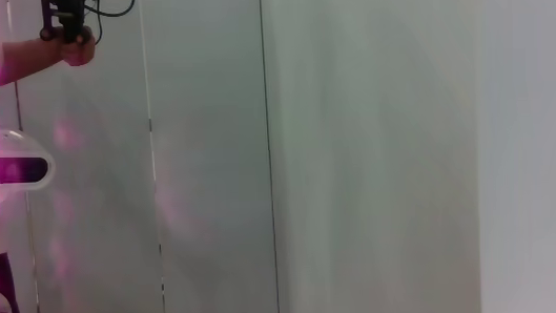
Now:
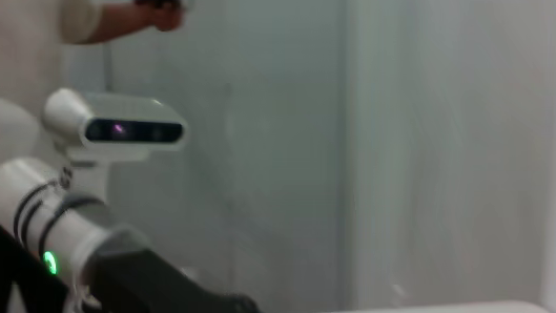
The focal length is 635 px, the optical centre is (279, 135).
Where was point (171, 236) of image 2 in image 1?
[98, 283]
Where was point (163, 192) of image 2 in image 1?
[86, 237]
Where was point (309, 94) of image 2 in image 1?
[234, 123]
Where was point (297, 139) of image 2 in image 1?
[226, 170]
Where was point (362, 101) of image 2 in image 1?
[288, 127]
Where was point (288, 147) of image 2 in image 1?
[217, 179]
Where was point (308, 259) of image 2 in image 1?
[245, 294]
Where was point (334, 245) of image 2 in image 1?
[271, 276]
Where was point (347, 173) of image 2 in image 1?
[279, 201]
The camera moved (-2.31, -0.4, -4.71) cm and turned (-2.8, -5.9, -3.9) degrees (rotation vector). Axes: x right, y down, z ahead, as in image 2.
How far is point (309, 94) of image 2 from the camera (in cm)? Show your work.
Match in image 1: (234, 123)
Lens distortion: small
Corrected for the turn = (234, 123) rotated by (2.8, 5.9, 3.9) degrees = (301, 91)
Disparity in x = 301 - 309 = -8 px, too small to triangulate
Depth by eye ≈ 202.3 cm
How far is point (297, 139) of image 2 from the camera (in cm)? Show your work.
Match in image 1: (226, 170)
Lens distortion: small
Corrected for the turn = (226, 170) rotated by (2.8, 5.9, 3.9) degrees = (290, 137)
Disparity in x = 290 - 297 = -7 px, too small to triangulate
Depth by eye ≈ 204.3 cm
